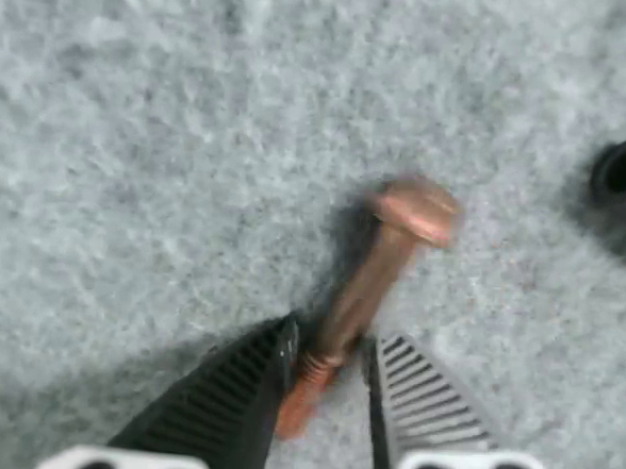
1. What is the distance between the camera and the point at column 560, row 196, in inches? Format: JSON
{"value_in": 4.7}
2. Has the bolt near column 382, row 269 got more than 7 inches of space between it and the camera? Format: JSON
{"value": false}
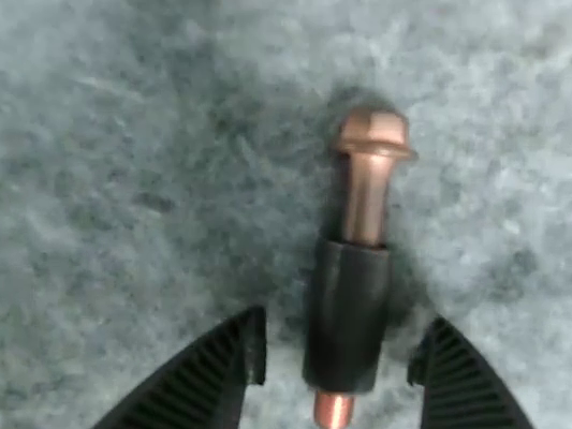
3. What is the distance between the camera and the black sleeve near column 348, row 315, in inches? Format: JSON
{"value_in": 4.2}
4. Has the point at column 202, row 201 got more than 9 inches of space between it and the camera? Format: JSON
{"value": false}
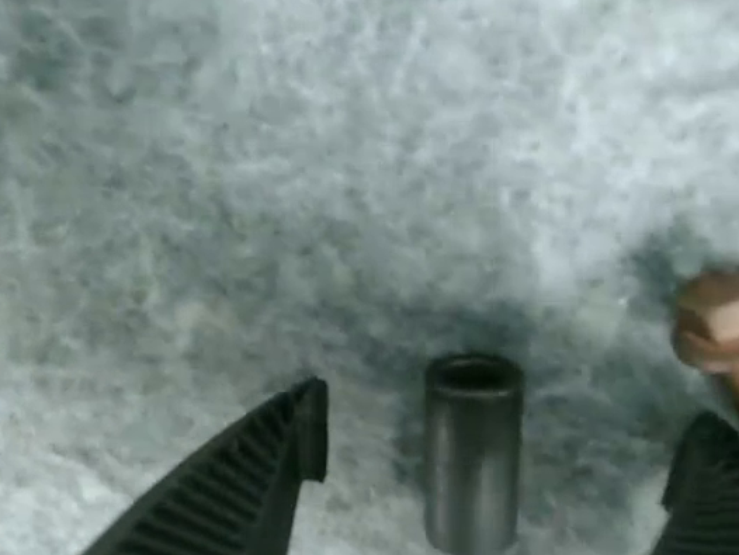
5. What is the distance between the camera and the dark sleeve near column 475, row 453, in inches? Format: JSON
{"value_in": 4.5}
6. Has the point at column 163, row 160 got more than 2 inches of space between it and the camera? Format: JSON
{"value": true}
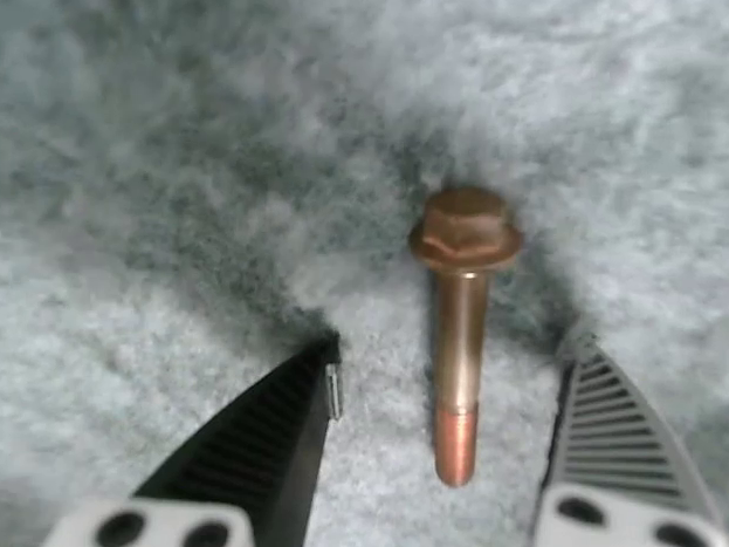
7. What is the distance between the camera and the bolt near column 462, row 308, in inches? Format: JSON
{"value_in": 4.1}
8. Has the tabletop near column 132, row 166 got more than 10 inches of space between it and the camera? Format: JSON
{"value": false}
